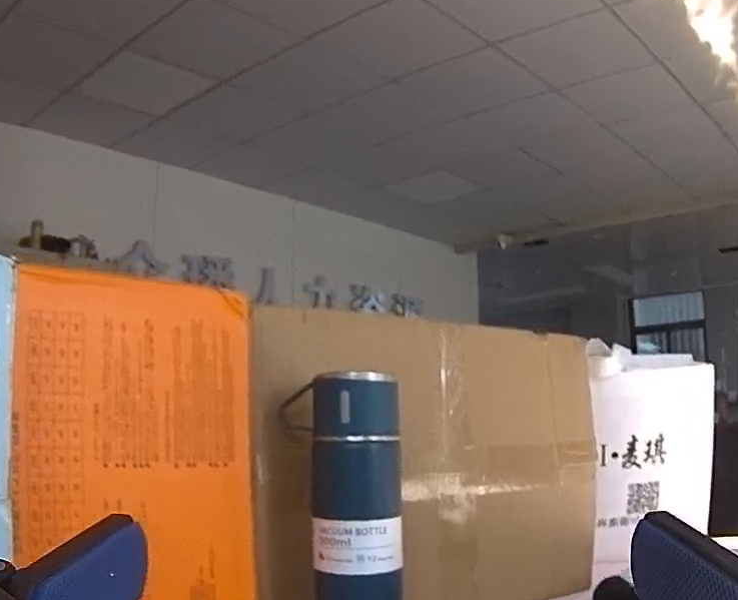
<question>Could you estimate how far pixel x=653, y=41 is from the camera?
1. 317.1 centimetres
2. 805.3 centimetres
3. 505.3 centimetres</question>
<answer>1</answer>
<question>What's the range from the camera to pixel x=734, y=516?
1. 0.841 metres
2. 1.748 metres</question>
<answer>2</answer>
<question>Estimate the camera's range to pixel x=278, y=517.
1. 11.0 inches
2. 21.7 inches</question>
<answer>2</answer>
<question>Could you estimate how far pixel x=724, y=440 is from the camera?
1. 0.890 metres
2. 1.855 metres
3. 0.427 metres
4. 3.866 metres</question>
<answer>2</answer>
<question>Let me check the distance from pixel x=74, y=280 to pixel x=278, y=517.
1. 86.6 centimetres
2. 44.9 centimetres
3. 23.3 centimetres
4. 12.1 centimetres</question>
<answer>3</answer>
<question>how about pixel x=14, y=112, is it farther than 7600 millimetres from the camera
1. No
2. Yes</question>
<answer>1</answer>
